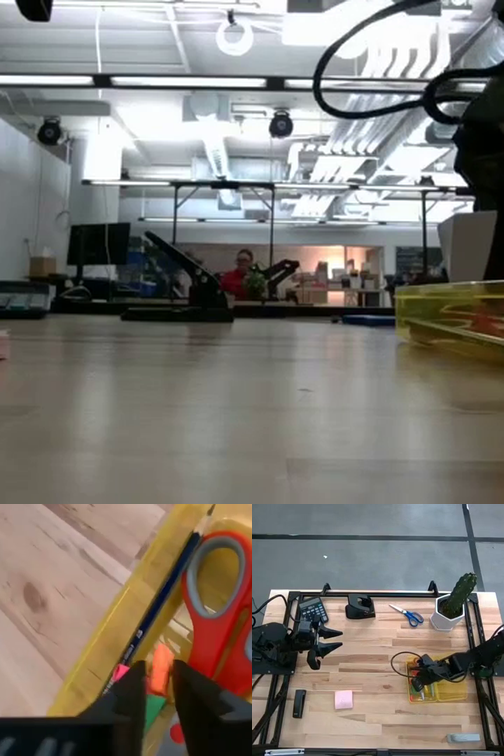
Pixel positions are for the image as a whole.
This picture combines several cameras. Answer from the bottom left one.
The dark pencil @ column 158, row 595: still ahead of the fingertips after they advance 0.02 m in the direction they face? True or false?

true

